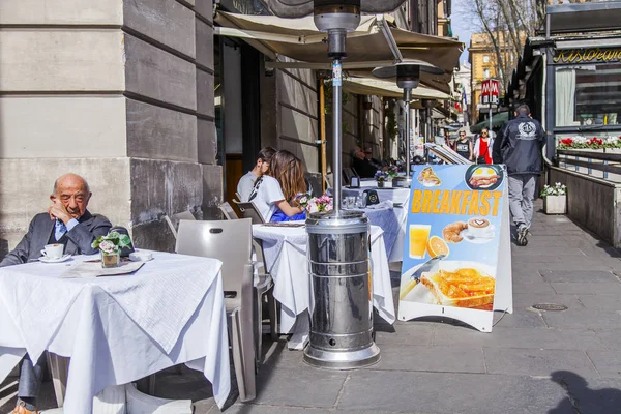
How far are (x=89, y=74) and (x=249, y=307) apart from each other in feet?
9.33

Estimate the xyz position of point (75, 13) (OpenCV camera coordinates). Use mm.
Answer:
(-1949, -1598, 6008)

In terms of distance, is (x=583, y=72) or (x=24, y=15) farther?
(x=583, y=72)

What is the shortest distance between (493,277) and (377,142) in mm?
20516

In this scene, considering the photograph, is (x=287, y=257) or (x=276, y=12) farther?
(x=276, y=12)

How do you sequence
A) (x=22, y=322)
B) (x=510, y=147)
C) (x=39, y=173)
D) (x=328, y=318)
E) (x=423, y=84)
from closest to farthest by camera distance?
(x=22, y=322), (x=328, y=318), (x=39, y=173), (x=510, y=147), (x=423, y=84)

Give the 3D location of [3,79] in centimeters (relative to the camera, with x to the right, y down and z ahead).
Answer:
(-252, -105, 596)

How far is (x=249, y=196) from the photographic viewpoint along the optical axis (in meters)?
7.02

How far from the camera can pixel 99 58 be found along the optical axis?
6039mm

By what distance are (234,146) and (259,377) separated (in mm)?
6558

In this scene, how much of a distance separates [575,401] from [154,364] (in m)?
2.40

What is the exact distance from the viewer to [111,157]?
6031mm

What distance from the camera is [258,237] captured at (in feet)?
18.5

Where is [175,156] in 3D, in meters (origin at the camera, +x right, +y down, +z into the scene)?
(-1.33, -0.49, 7.12)

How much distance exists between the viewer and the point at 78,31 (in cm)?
603

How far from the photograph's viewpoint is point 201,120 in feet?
26.2

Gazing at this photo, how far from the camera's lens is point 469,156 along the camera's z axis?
28812 millimetres

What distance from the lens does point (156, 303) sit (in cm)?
381

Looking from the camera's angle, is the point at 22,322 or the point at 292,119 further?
the point at 292,119

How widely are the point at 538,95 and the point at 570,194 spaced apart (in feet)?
23.8

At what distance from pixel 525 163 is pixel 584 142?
26.8 ft

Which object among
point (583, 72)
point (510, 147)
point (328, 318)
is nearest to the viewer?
point (328, 318)

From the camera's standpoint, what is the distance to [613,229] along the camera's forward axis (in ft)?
32.9
